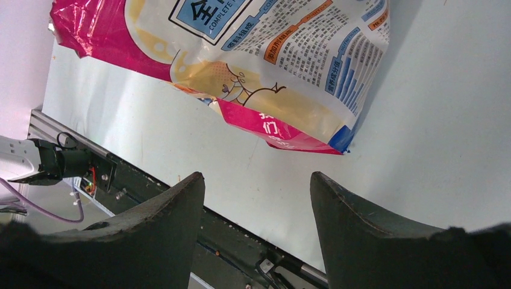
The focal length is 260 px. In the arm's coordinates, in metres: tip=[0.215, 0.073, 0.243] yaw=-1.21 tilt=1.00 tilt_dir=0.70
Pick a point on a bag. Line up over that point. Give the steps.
Bag: at (273, 58)
Where the gripper would land: (338, 161)
Gap right in the picture ≈ -0.009 m
Gap up in the picture ≈ 0.085 m
Picture right, in the arm's axes = (cos(yaw), sin(yaw)) = (cos(-1.21), sin(-1.21)) = (0.353, -0.936)
Picture up, in the arm's axes = (-sin(yaw), cos(yaw)) = (0.936, 0.353)
Move = gap right * picture right + gap up * picture up = -0.009 * (0.353, -0.936) + 0.085 * (0.936, 0.353) = (0.076, 0.038) m
Target = tip + move = (0.215, 0.073) + (0.076, 0.038) = (0.291, 0.111) m
Length of the move = sqrt(0.076^2 + 0.038^2) = 0.085 m
Already lined up (within 0.02 m)? 0.085 >= 0.02, so no
